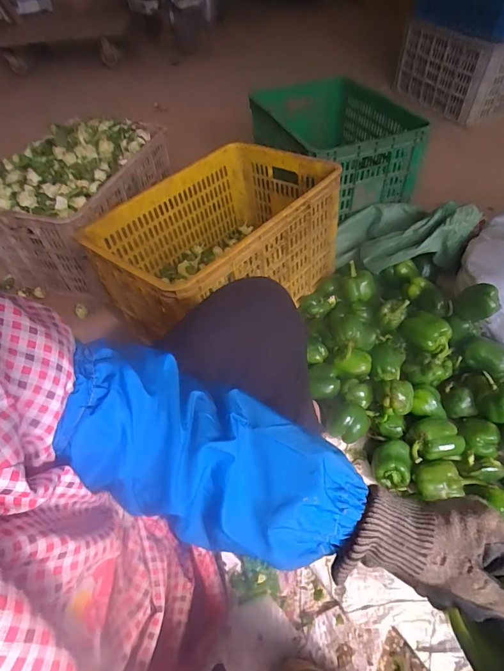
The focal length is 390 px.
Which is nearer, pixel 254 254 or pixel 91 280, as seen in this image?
pixel 254 254

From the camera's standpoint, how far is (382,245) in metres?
1.016

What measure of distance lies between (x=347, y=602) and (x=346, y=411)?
0.315 metres

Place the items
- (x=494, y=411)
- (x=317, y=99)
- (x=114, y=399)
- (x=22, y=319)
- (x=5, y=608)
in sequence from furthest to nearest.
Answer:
(x=317, y=99), (x=494, y=411), (x=114, y=399), (x=22, y=319), (x=5, y=608)

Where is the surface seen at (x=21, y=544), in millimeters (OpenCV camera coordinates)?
(-112, 102, 187)

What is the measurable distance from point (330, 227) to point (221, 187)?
1.138 ft

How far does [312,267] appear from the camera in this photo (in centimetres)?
99.4

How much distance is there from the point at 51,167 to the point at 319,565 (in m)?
1.135

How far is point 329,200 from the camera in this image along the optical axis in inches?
35.40

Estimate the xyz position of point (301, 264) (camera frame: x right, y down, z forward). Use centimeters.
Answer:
(12.2, -17.4, 94.8)

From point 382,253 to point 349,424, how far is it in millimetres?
498

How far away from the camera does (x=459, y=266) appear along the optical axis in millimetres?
966

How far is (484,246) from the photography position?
0.838 m

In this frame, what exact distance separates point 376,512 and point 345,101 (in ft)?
4.314

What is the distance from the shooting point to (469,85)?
5.233 ft

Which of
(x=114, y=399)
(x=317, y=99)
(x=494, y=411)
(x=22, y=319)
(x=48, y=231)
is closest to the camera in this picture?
(x=22, y=319)

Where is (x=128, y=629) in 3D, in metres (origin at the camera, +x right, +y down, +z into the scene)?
(-0.089, 0.212, 0.278)

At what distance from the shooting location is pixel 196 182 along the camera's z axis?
1006mm

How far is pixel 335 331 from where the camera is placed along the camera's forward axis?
89.5 cm

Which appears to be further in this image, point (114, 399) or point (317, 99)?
point (317, 99)

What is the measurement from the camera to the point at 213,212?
3.659 ft

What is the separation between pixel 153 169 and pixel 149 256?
33.2 centimetres

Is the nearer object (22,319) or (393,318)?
(22,319)
